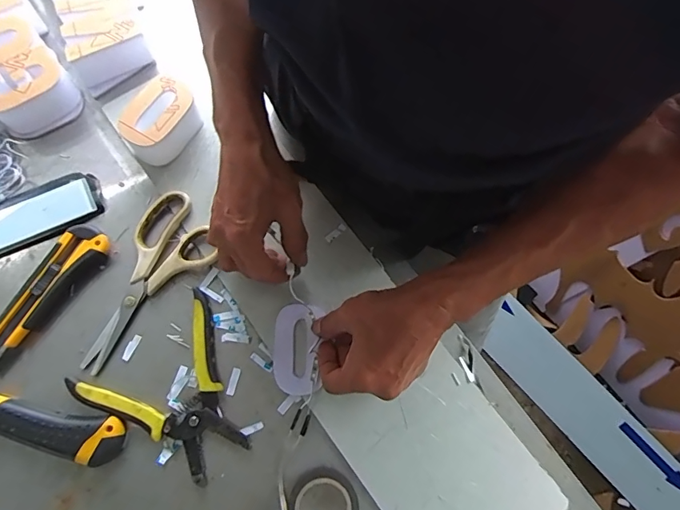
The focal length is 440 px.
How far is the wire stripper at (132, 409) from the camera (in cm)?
40.5
